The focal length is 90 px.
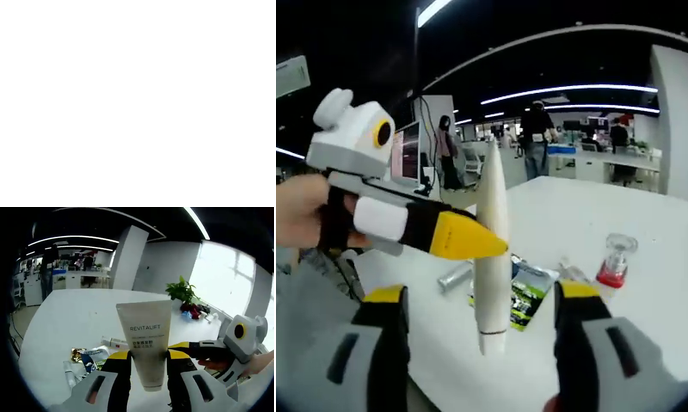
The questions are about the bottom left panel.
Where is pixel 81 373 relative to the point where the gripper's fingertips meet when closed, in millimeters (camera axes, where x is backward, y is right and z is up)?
(-49, -195, -137)

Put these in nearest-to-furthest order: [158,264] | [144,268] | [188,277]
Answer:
[188,277], [158,264], [144,268]

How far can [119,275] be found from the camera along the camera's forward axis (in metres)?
2.52

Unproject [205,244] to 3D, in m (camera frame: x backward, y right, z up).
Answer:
(-1.560, 1.617, 1.858)

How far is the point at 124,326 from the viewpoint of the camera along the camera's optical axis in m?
0.10

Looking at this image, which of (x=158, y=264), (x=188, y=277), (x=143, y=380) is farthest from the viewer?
(x=158, y=264)

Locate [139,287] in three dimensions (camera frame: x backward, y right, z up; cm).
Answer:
(-350.8, -26.1, 100.3)

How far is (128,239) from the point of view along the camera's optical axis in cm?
196.3

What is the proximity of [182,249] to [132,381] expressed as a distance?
3053 mm

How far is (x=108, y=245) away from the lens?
13.851 feet

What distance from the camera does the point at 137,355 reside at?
104mm

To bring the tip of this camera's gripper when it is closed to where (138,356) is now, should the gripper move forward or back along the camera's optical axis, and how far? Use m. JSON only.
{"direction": "back", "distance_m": 0.020}

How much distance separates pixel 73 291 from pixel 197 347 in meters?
1.04

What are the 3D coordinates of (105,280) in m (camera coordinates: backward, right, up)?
(-2.839, -1.441, 1.119)

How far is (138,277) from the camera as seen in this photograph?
346.8 cm

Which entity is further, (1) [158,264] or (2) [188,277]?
(1) [158,264]

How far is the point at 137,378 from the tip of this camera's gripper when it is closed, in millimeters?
199

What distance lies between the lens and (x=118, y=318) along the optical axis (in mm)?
519

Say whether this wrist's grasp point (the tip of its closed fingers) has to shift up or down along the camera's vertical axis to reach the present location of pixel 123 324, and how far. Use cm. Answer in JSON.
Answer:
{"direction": "up", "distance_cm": 3.7}

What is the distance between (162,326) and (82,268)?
4337 millimetres

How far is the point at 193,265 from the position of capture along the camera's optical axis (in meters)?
1.97

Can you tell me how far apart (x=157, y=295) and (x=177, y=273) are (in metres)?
1.49

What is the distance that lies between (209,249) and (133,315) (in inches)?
109.40

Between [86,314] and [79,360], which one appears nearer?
[79,360]

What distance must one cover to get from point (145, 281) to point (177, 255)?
4.940 feet

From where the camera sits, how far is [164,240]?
247.8 centimetres

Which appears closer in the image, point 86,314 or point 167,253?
point 86,314
